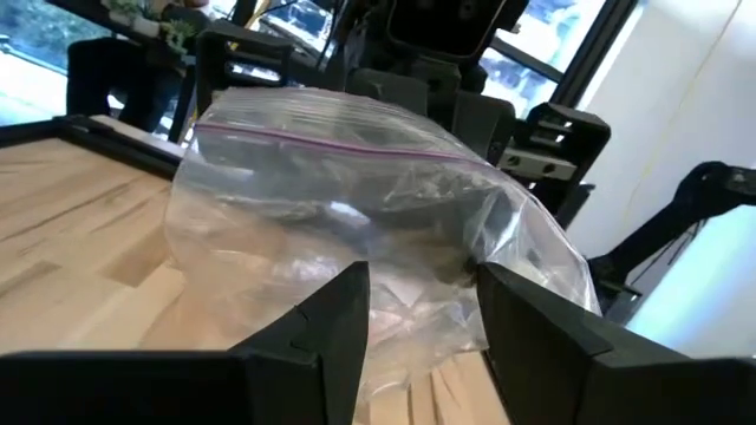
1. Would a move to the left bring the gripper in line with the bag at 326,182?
yep
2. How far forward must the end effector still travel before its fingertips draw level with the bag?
12 mm
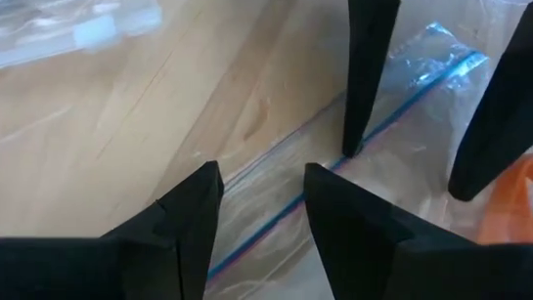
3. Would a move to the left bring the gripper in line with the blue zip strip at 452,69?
nope
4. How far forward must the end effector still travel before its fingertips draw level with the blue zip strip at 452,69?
53 mm
